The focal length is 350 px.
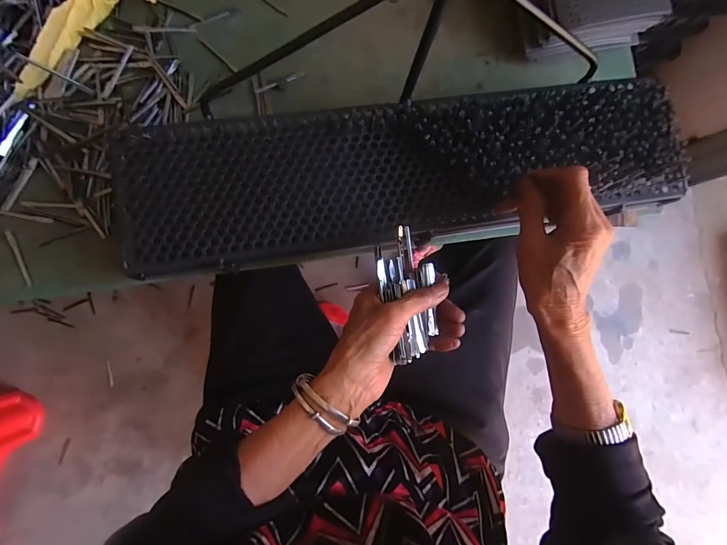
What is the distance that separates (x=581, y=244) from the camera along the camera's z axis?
27.3 cm

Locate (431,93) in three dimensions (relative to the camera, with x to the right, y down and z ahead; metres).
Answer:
(0.088, -0.231, 0.454)

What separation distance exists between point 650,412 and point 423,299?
1286 millimetres

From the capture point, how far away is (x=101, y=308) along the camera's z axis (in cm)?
96.0

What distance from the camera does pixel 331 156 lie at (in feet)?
1.19

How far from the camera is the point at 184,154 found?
0.36 metres

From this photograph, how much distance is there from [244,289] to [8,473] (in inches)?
38.54

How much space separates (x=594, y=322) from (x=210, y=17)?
1.26 meters

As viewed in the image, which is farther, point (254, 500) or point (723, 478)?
point (723, 478)

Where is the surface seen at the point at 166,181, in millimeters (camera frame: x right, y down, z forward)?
(-200, -92, 356)

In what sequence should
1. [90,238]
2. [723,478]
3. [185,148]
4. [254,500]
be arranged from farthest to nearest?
[723,478] > [90,238] > [185,148] > [254,500]

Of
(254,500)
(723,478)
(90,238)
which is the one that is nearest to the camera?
(254,500)

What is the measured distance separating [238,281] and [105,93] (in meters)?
0.27

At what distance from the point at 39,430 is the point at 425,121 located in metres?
1.19

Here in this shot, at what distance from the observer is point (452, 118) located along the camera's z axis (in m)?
0.36

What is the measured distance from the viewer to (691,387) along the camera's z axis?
1.14 meters

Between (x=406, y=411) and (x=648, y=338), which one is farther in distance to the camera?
(x=648, y=338)

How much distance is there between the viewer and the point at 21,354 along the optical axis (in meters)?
0.93

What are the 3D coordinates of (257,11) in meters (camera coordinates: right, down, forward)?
(-0.135, -0.332, 0.448)

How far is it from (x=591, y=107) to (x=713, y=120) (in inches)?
43.36

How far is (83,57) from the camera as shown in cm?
41.4

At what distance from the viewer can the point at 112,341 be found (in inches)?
37.50

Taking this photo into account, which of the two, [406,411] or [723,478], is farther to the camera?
[723,478]
